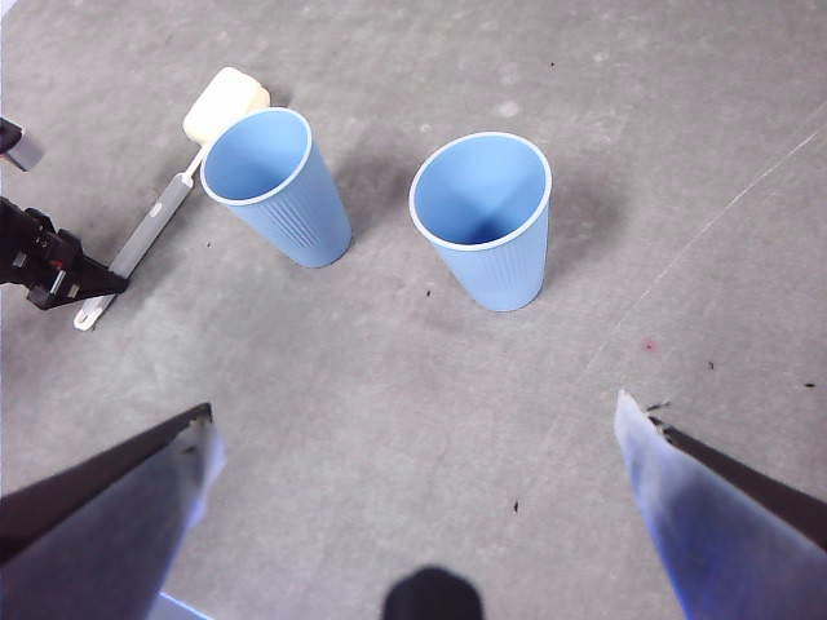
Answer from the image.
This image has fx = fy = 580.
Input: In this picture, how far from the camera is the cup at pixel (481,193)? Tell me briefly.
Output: Along the camera's viewing axis, the cup at pixel (481,193) is 389 mm out.
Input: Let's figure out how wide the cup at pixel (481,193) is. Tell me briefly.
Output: A grasp on the cup at pixel (481,193) requires a jaw opening of about 79 mm.
